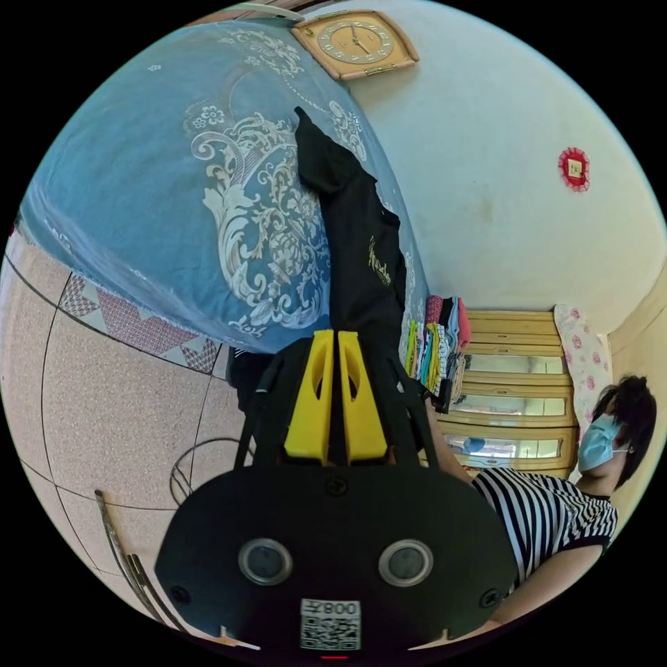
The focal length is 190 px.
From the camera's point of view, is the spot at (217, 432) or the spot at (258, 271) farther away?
The spot at (217, 432)
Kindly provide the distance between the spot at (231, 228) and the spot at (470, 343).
About 2013 millimetres
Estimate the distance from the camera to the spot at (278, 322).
About 276 millimetres
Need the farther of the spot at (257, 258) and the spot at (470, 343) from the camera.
The spot at (470, 343)
